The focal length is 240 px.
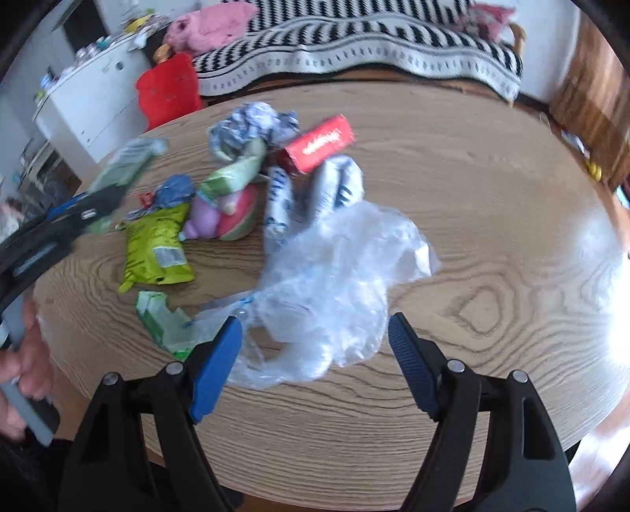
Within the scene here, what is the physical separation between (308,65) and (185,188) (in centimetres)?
81.9

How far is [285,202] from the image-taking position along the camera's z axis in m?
0.176

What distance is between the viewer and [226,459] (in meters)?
0.128

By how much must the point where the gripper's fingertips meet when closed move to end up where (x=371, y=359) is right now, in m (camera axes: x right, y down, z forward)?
(0.035, 0.033, 0.026)

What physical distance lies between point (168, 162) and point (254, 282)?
0.286 meters

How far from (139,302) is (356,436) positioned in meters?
0.209

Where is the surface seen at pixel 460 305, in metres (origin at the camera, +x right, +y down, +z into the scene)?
(0.110, 0.035, 0.161)

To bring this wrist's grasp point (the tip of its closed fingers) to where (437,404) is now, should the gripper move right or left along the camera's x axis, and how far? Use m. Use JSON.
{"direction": "right", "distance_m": 0.037}

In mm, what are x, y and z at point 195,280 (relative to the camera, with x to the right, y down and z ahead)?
(-112, 20, 204)

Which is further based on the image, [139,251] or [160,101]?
[160,101]

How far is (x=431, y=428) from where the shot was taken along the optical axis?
124 mm

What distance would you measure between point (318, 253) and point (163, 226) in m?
0.160

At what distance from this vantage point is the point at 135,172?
13.8 centimetres

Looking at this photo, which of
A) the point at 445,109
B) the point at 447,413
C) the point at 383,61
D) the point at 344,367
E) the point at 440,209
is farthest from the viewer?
the point at 383,61

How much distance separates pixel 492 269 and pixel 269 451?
0.228 meters

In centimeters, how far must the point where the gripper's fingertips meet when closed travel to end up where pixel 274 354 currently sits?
5.7

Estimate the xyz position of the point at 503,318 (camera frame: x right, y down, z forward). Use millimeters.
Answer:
(149, 47, 149)

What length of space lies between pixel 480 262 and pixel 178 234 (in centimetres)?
27.6

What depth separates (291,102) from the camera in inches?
13.35

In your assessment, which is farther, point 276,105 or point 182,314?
point 276,105

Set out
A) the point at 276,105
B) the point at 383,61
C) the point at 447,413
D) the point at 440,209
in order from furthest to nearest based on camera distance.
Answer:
1. the point at 383,61
2. the point at 276,105
3. the point at 440,209
4. the point at 447,413

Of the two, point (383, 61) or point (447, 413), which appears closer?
point (447, 413)

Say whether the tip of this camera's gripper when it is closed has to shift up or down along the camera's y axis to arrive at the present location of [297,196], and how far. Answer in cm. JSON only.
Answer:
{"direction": "up", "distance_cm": 8.4}

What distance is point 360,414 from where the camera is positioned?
0.138m

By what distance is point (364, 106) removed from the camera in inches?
12.01

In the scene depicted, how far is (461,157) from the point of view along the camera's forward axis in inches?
9.22

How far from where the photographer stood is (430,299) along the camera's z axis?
0.551 feet
